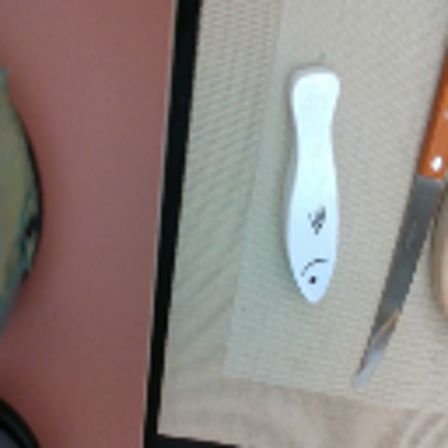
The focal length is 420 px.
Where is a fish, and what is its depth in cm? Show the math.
Location: (313, 183)
Edge pixels: (288, 185), (334, 185)
Size in the image = 334 - 288 = 46 px
Physical size ≈ 2.8 cm
Depth = focal length × physical size / size in the image = 420 × 2.8 / 46 = 25.6 cm
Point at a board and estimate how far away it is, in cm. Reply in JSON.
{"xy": [264, 211], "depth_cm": 27.8}
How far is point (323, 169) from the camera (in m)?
0.259
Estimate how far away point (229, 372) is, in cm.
31.8
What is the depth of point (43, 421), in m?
0.252
